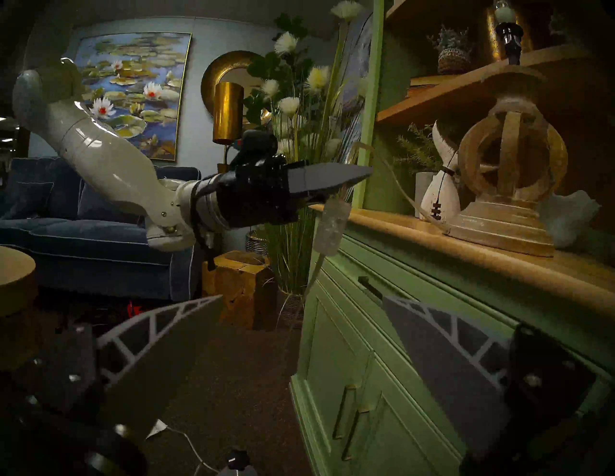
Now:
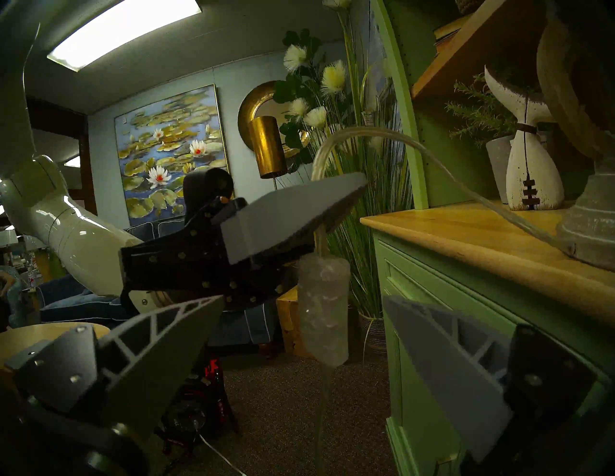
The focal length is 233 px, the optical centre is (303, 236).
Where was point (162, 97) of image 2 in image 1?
[135, 30]
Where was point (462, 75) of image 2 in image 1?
[418, 119]
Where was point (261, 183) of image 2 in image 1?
[212, 146]
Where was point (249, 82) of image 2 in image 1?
[226, 44]
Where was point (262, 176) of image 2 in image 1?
[215, 140]
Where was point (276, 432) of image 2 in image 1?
[189, 382]
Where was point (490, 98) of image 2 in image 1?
[430, 143]
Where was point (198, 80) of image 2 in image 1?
[176, 25]
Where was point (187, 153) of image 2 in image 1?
[140, 93]
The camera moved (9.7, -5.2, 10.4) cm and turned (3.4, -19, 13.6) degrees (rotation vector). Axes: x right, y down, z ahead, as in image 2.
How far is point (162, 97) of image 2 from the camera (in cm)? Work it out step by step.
Same point in image 1: (135, 30)
Lens distortion: too large to triangulate
Depth ≈ 212.5 cm
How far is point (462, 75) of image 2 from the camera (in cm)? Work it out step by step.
Same point in image 1: (418, 119)
Lens distortion: too large to triangulate
Depth ≈ 42.8 cm
